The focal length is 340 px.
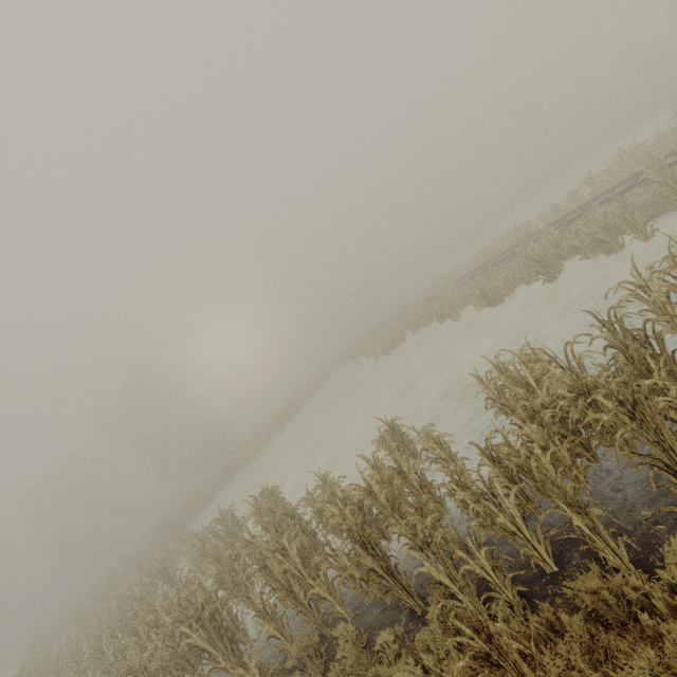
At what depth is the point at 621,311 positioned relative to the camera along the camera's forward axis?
8.80 m

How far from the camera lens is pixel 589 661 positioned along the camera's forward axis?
10.6 ft

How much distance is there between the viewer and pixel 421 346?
75.5ft

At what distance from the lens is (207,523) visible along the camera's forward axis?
25078 millimetres

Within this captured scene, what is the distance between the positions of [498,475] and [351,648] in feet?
11.6

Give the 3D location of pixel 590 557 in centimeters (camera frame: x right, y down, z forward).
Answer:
(326, 283, 437)

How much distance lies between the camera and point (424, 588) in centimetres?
589

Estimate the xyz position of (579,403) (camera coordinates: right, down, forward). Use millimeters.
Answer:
(3383, 914, 4758)

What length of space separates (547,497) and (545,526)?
0.43 metres

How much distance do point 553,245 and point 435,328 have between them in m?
10.8

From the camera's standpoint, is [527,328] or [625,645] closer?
[625,645]

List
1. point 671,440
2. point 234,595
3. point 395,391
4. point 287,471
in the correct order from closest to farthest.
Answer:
point 671,440, point 234,595, point 395,391, point 287,471

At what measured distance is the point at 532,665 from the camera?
387cm

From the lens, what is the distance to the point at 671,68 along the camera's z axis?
31.8 metres

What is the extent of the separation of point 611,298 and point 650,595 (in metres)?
8.64

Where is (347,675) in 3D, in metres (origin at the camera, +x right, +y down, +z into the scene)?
(0.15, 5.48, 5.51)

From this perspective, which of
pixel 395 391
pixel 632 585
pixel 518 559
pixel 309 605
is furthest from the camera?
pixel 395 391

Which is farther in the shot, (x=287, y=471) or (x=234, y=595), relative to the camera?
(x=287, y=471)

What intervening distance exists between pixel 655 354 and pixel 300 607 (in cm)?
735

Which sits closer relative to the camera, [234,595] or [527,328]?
[234,595]
